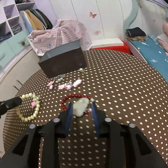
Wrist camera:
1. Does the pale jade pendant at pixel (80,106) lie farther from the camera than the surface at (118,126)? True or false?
True
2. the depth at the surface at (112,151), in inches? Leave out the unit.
1.5
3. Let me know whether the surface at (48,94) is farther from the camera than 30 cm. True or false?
False
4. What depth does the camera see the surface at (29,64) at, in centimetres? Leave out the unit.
74.0
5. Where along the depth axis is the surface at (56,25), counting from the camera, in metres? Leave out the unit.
1.017
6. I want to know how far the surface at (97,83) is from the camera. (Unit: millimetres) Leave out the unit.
188
